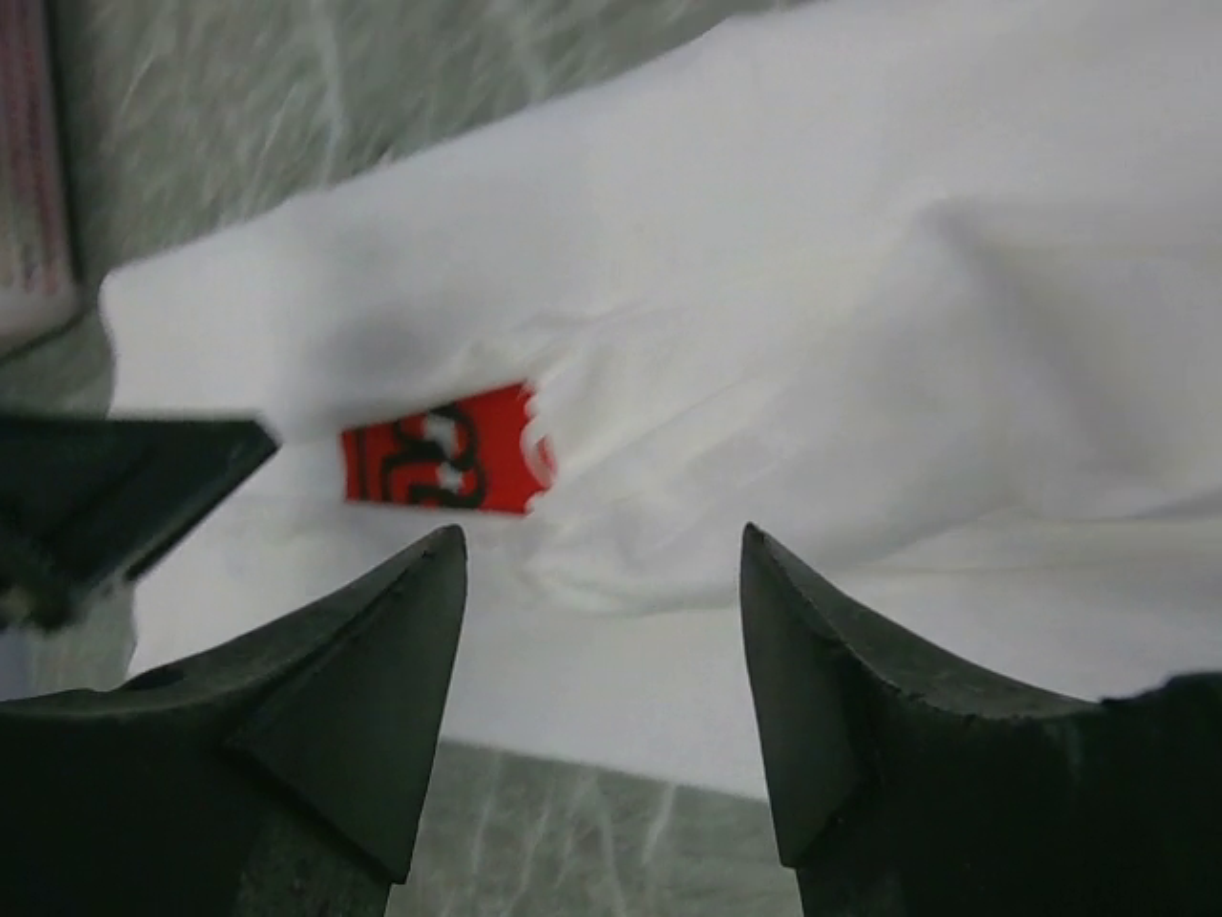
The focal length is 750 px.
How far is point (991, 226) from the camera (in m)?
0.21
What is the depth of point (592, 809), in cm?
29.9
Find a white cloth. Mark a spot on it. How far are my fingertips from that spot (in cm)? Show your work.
Where the fingertips would meet: pixel (600, 548), depth: about 14.9 cm
White cloth: pixel (854, 277), depth: about 23.2 cm
Forward = object depth - fingertip depth = 23.2 - 14.9 = 8.3 cm
Right of the fingertips: about 7.6 cm
Down from the fingertips: about -7.3 cm
Straight-line distance = sqrt(forward^2 + right^2 + down^2) = sqrt(8.3^2 + 7.6^2 + (-7.3)^2) = 13.4 cm
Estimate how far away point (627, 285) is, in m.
0.28
